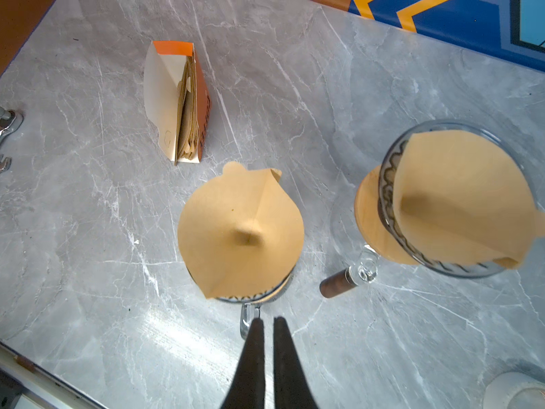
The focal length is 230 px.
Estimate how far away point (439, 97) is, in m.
0.386
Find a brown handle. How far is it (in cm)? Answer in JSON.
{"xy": [338, 283], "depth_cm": 26.1}
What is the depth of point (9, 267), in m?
0.360
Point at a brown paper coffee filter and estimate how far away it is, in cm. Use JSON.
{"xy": [240, 225], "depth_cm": 22.4}
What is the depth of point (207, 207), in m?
0.192
